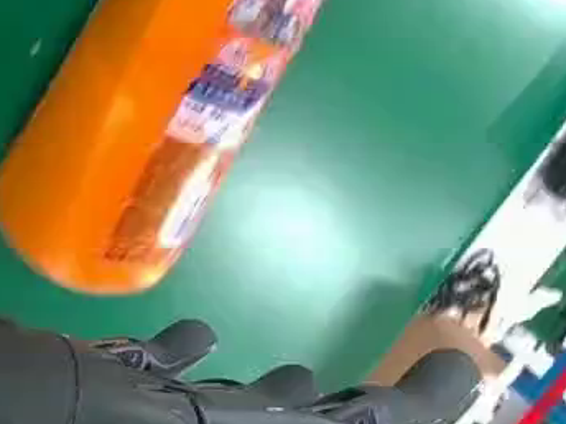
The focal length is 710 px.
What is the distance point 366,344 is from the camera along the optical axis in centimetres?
83.0

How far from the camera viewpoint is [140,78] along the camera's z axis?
0.284 m

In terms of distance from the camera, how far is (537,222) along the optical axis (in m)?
1.038

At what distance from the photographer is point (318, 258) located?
597 mm

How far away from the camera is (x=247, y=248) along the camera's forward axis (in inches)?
19.94

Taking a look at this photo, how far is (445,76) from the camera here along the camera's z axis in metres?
0.545

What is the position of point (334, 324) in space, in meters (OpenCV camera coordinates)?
(0.053, 0.114, 0.722)

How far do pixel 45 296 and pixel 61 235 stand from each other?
0.316ft

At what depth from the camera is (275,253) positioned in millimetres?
540

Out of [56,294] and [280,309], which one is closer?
[56,294]

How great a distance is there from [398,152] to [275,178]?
0.469ft

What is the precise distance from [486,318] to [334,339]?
11.67 inches

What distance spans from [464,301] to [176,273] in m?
0.547

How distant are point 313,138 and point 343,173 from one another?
6.7cm

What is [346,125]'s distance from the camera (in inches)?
19.37

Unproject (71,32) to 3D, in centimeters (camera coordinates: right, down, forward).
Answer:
(-8.7, -7.5, 29.5)

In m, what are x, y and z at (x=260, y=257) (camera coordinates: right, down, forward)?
(-0.016, 0.033, 0.526)

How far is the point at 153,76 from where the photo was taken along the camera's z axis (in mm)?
285

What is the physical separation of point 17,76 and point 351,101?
0.242 meters
